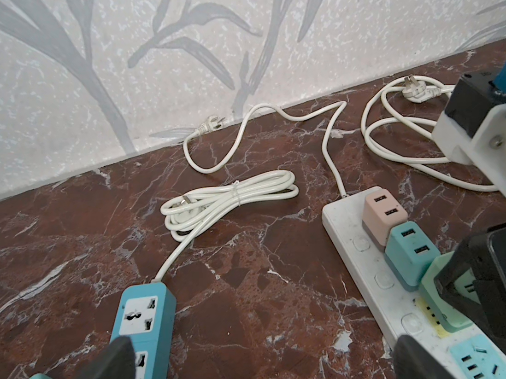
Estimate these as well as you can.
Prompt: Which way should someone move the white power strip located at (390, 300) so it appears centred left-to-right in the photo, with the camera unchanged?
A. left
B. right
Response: A.

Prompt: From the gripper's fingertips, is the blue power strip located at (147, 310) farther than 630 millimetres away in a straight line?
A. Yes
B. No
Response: B.

